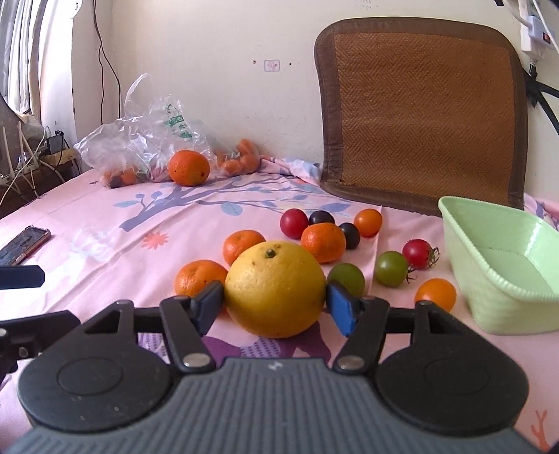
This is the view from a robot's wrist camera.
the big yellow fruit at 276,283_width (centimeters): 5.2
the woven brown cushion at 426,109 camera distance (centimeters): 34.2
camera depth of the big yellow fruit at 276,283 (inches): 5.1
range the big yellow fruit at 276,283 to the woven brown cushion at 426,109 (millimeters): 392
